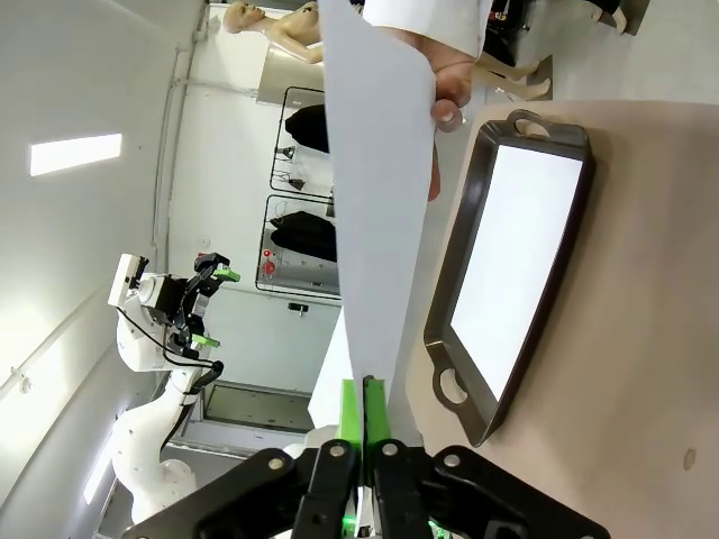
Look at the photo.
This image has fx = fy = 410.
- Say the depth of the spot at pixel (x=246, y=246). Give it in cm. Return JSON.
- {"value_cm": 432.8}
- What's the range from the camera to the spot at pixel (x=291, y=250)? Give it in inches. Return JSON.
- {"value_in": 175.6}
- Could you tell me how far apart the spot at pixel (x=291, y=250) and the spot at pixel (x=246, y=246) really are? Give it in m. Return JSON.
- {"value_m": 0.504}
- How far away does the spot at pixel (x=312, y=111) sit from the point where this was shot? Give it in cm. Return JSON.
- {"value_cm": 368.7}
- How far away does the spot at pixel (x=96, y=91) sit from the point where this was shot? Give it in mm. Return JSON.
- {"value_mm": 2217}
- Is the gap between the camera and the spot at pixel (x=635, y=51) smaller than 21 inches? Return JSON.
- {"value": false}
